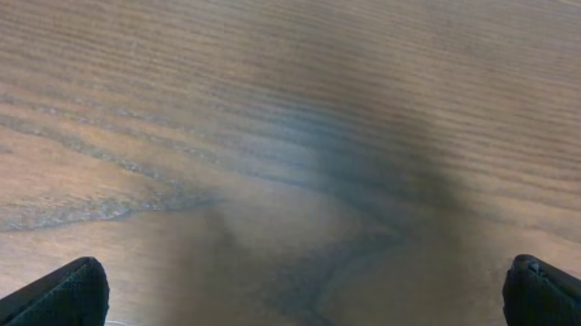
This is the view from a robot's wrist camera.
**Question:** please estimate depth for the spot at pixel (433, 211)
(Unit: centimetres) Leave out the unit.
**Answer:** 19.1

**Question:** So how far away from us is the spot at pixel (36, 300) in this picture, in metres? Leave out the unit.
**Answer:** 0.076

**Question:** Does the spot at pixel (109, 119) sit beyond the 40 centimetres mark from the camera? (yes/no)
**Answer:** no

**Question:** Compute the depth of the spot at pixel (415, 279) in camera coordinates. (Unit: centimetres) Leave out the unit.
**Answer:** 17.9

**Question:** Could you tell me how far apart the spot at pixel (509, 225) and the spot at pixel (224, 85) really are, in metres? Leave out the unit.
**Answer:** 0.153

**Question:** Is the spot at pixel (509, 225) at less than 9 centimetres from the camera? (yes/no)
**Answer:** no

